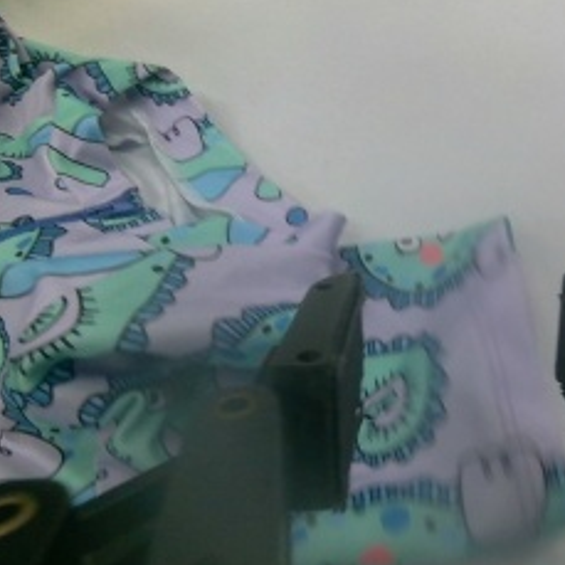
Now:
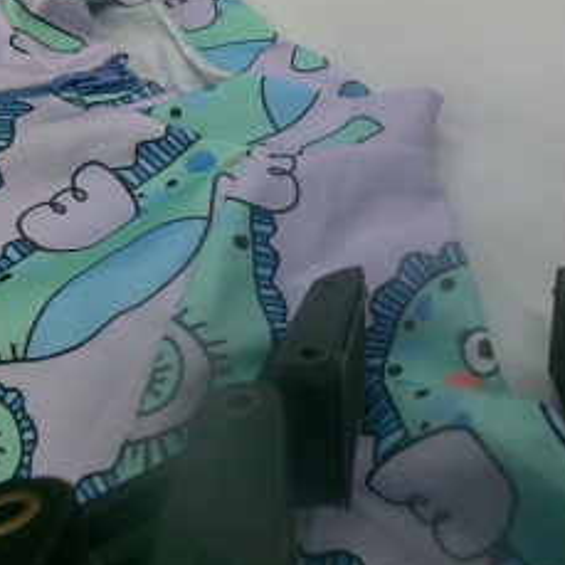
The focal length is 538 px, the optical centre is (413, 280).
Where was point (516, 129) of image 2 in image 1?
[414, 202]
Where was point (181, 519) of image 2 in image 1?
on the gripper
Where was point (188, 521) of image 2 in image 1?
on the gripper
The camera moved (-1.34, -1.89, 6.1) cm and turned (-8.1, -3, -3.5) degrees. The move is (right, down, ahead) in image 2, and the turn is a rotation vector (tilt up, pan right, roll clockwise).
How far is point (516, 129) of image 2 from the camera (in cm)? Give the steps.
In image 1: (414, 202)
Lens distortion: small
Without the rotation = (414, 202) rotated by (8.1, 3, 3.5) degrees = (450, 123)
Disparity in x = 450 - 516 = -66 px
Pixels from centre = 450 - 413 = 37 px
Depth = (focal length * move right - pixels from centre * move ahead) / disparity = (538 * (-1.34) - 37 * 6.1) / (-66) = (-720.92 - 225.7) / (-66) = -946.62 / (-66) = 14.3 cm
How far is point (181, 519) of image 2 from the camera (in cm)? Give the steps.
In image 1: it moves with the camera, so can't triangulate
Estimated depth: about 5.2 cm
